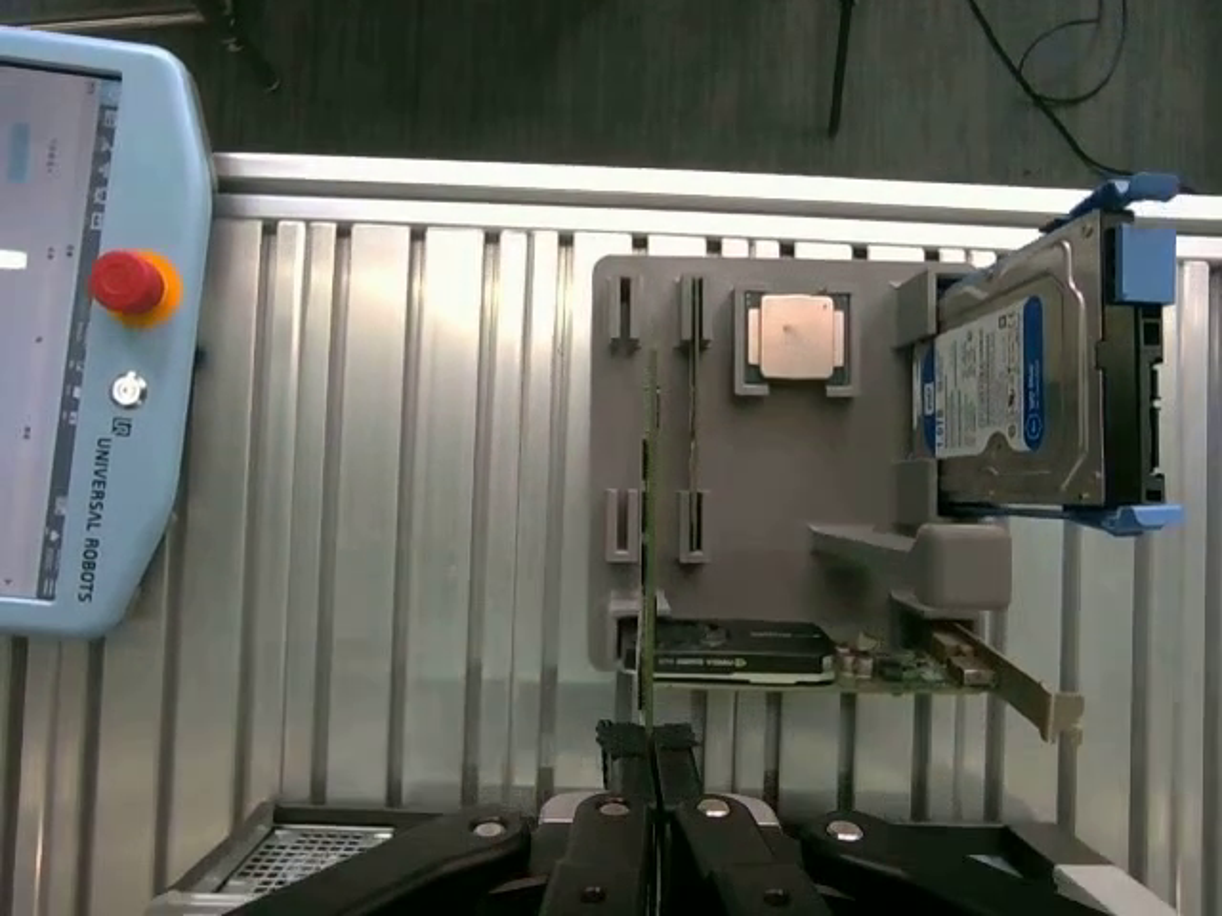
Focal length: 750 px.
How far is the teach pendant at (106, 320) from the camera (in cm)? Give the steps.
Physical size ~ 29.1 cm
Opposite edges: (106, 41), (106, 632)
Apparent size = 632 - 41 = 591 px
Depth = focal length * physical size / apparent size = 750 * 29.1 / 591 = 36.9 cm
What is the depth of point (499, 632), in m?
0.40
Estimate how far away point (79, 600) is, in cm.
35.9
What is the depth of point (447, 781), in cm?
39.2
